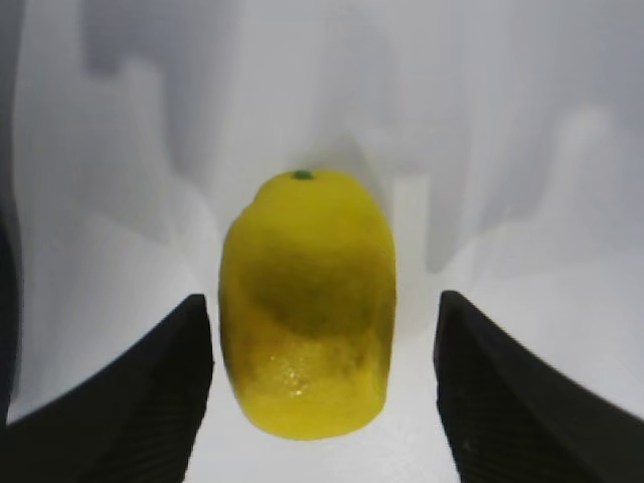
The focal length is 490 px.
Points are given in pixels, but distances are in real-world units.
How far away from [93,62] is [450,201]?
0.373 feet

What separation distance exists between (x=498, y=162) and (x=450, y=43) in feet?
0.116

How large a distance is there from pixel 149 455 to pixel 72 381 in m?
0.115

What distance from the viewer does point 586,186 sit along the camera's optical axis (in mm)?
139

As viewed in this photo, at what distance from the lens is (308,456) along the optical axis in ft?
0.564

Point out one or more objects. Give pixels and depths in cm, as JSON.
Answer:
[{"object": "white table", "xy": [502, 152], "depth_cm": 14.0}, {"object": "lemon", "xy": [307, 307], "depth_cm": 11.3}]

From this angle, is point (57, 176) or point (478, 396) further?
point (57, 176)

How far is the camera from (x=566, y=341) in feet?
0.494

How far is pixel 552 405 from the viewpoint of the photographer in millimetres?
73

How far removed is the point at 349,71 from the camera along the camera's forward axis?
140 millimetres

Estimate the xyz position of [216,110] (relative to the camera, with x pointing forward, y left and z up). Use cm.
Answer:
(14.7, 3.2, 3.4)

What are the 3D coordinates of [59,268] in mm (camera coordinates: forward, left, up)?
(166, 88, -15)

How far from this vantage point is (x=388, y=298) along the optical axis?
4.78 inches

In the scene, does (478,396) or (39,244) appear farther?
(39,244)

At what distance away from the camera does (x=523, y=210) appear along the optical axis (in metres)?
0.143

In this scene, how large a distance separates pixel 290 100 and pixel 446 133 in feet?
0.150

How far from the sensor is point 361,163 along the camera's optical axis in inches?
5.72
